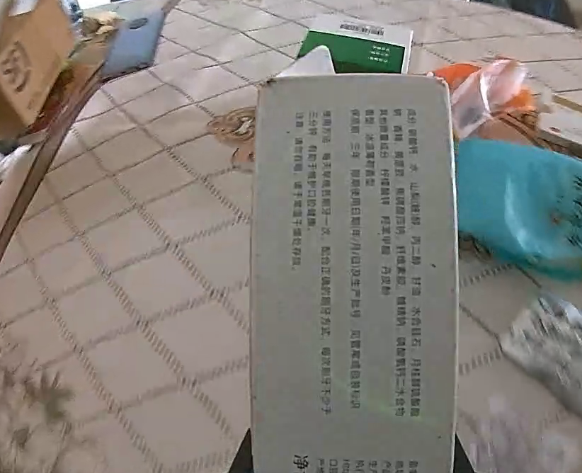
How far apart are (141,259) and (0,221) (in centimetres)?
21.2

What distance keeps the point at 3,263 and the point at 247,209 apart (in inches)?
10.95

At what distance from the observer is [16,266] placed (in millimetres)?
394

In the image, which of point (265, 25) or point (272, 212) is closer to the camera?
point (272, 212)

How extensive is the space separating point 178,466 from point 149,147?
31.5 cm

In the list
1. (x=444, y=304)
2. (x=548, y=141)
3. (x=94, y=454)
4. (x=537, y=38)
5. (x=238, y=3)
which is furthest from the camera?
(x=238, y=3)

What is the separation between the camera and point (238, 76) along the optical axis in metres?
0.482

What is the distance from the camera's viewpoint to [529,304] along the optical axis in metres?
0.293

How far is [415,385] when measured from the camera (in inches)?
3.30

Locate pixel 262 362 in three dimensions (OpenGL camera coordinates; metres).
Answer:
(-0.006, -0.027, -0.091)

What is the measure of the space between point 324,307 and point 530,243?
27.3 centimetres

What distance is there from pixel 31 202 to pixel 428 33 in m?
0.505

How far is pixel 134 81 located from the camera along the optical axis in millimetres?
520

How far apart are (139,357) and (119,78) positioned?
39.2 centimetres

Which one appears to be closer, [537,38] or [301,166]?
[301,166]

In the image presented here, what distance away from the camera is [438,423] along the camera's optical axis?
3.20 inches

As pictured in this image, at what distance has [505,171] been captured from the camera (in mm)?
318

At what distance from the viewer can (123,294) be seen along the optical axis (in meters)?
0.351

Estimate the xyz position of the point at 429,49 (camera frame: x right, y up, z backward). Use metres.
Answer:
(0.154, 0.230, -0.470)

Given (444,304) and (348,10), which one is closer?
(444,304)

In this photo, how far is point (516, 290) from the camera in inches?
11.83

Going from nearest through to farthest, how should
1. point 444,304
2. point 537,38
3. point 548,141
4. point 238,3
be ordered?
point 444,304, point 548,141, point 537,38, point 238,3

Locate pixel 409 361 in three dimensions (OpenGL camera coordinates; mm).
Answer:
(24, -26, -85)
